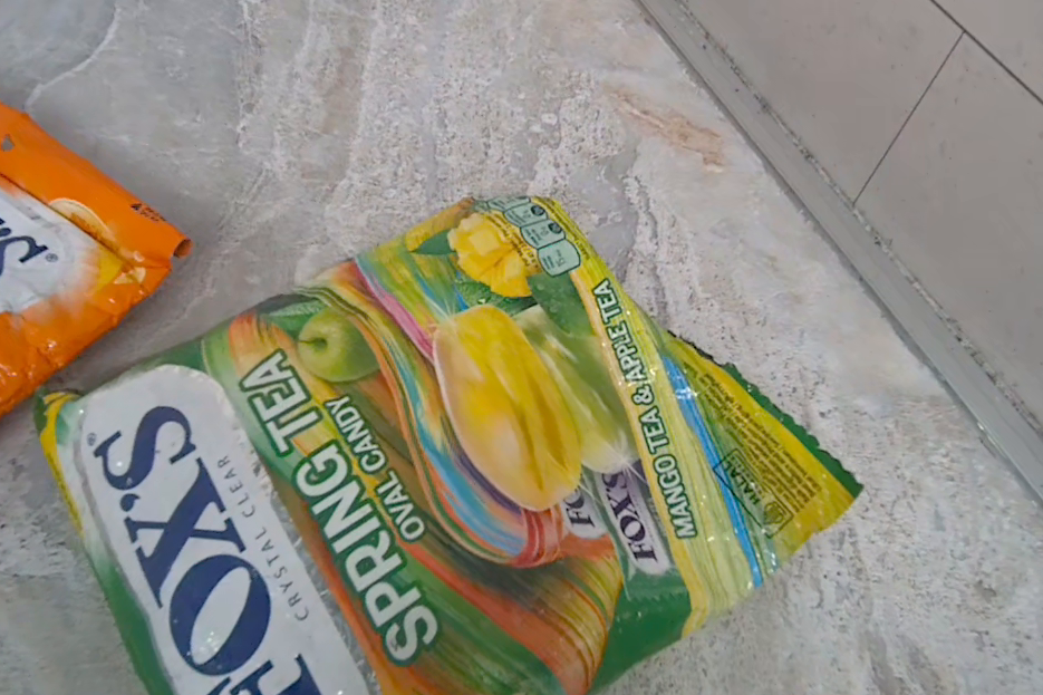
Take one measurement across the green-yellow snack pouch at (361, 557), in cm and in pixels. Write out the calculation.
True size ~ 15.6 cm
Edges: (135, 663), (743, 380)
Size in the image = sqrt((743 - 135)**2 + (663 - 380)**2) = 671 px
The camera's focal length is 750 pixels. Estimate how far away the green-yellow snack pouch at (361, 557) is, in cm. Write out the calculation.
Depth = focal length * true size / size in the image = 750 * 15.6 / 671 = 17.4 cm
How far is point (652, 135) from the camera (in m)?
0.298
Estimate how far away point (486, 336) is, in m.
0.199
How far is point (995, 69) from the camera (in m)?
0.250
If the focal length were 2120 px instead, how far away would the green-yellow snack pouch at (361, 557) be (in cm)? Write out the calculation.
Depth = focal length * true size / size in the image = 2120 * 15.6 / 671 = 49.3 cm
